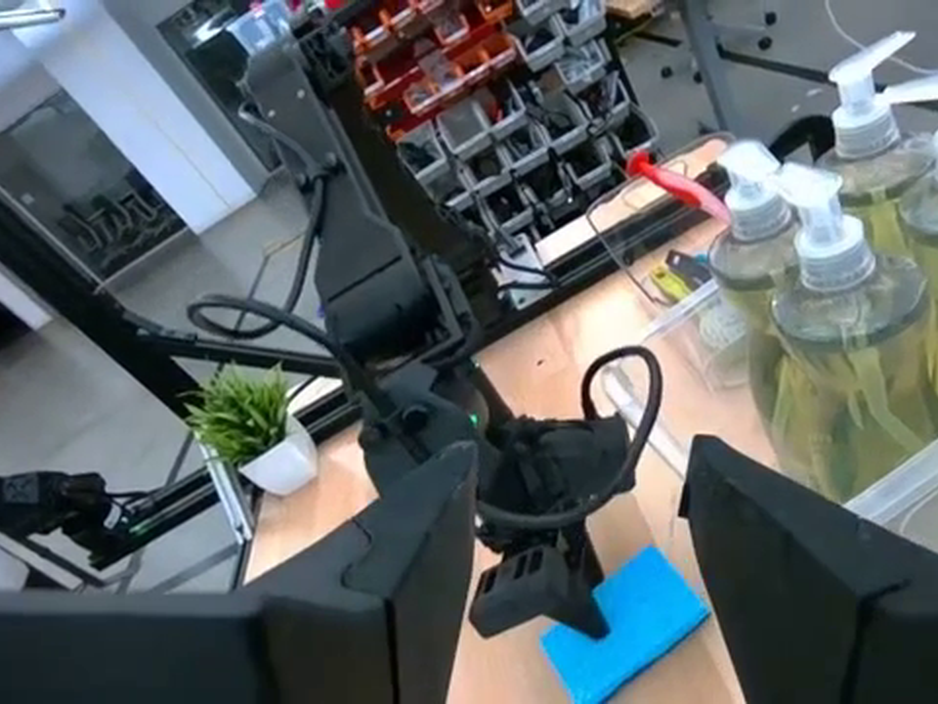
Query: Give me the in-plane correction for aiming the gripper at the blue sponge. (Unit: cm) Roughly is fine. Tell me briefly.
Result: 8 cm right and 24 cm down in the tool frame.
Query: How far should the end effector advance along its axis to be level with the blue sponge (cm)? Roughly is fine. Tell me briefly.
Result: 23 cm ahead.
